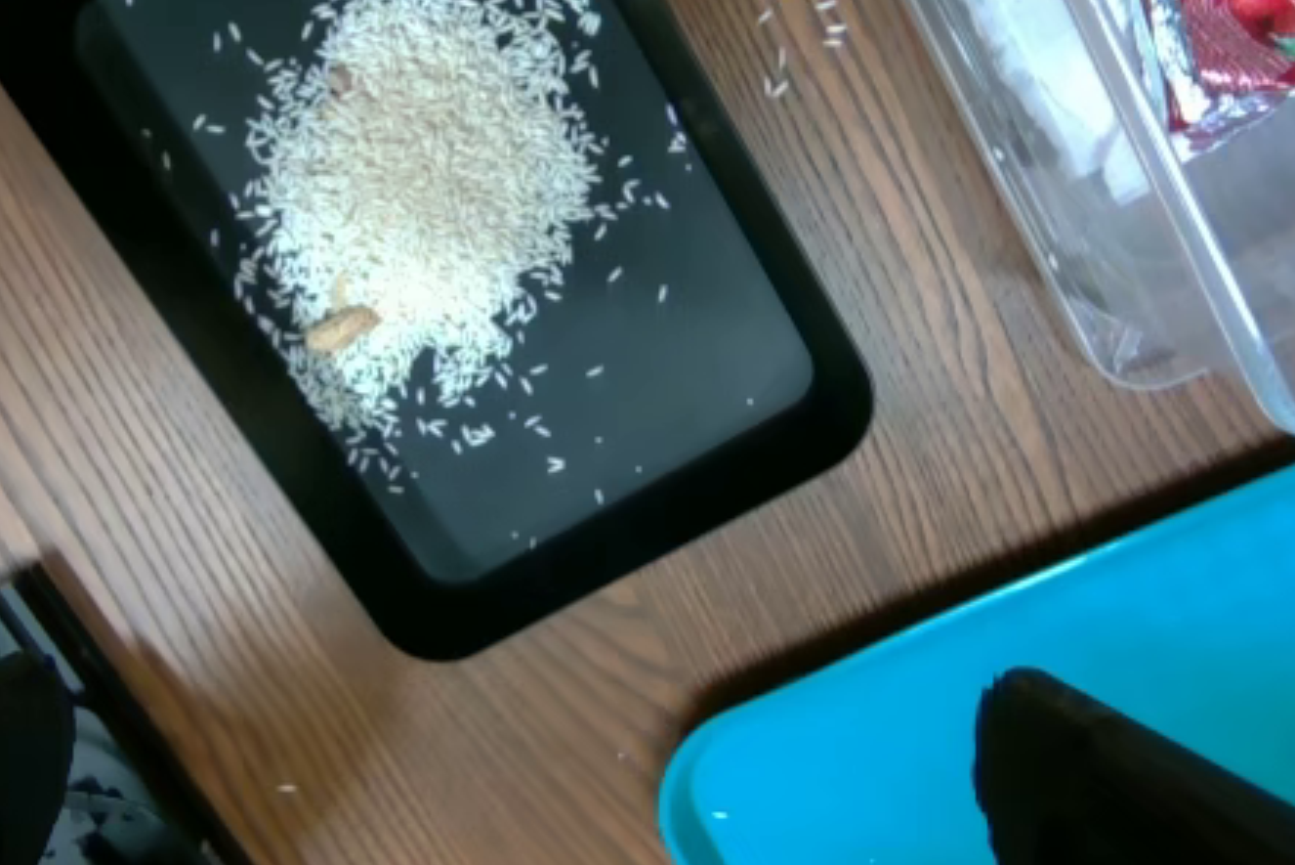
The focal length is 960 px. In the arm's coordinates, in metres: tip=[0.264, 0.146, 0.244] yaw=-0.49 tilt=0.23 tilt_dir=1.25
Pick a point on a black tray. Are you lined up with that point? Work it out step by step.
Black tray: pixel (722, 409)
Where the gripper would land: (555, 306)
Error right in the picture ≈ 0.060 m
Error up in the picture ≈ -0.037 m
Picture right, in the arm's axes = (cos(yaw), sin(yaw)) = (cos(-0.49), sin(-0.49)) = (0.882, -0.471)
Picture up, in the arm's axes = (-sin(yaw), cos(yaw)) = (0.471, 0.882)
Move = error right × picture right + error up × picture up = 0.060 × (0.882, -0.471) + (-0.037) × (0.471, 0.882) = (0.035, -0.061) m
New position = tip + move = (0.264, 0.146) + (0.035, -0.061) = (0.299, 0.085) m
Distance to move = √(0.035² + (-0.061)²) = 0.070 m
Lined up (within 0.02 m)? 0.070 ≥ 0.02, so no
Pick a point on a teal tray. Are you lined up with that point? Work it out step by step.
Teal tray: pixel (1258, 626)
Where the gripper would land: (555, 306)
Error right in the picture ≈ 0.265 m
Error up in the picture ≈ -0.116 m
Picture right, in the arm's axes = (cos(yaw), sin(yaw)) = (cos(-0.49), sin(-0.49)) = (0.882, -0.471)
Picture up, in the arm's axes = (-sin(yaw), cos(yaw)) = (0.471, 0.882)
Move = error right × picture right + error up × picture up = 0.265 × (0.882, -0.471) + (-0.116) × (0.471, 0.882) = (0.179, -0.227) m
New position = tip + move = (0.264, 0.146) + (0.179, -0.227) = (0.443, -0.081) m
Distance to move = √(0.179² + (-0.227)²) = 0.289 m
Lined up (within 0.02 m)? 0.289 ≥ 0.02, so no
